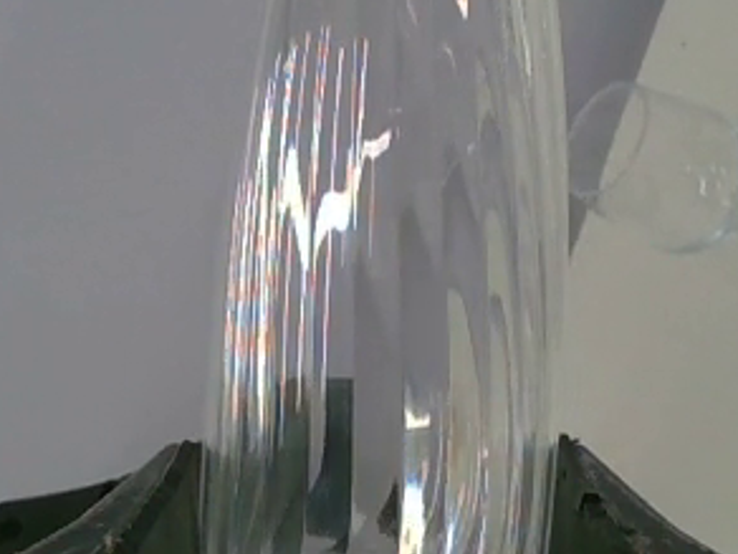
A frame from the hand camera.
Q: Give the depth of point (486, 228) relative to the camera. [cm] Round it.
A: 12cm
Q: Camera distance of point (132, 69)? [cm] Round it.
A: 73cm
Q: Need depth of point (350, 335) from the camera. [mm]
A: 114mm
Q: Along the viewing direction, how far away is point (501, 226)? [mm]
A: 119mm
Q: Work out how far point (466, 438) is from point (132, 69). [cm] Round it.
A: 66cm
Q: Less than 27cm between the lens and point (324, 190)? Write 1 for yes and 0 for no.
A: 1
